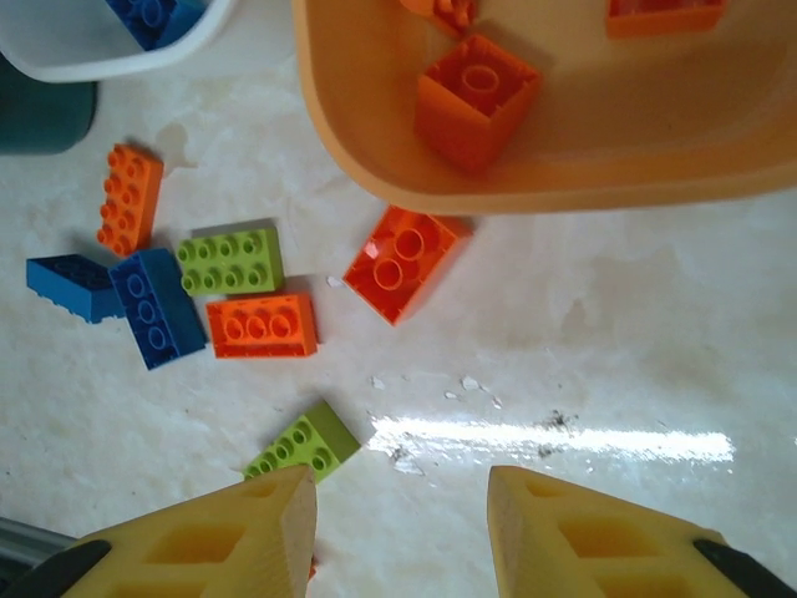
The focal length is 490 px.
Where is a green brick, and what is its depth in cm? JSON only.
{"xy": [237, 262], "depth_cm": 25.5}
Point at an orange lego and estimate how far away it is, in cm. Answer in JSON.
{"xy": [131, 186], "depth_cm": 28.0}
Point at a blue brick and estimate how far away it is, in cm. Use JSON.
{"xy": [167, 329], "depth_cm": 27.9}
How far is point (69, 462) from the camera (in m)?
0.387
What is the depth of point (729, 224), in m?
0.167
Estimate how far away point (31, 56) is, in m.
0.218
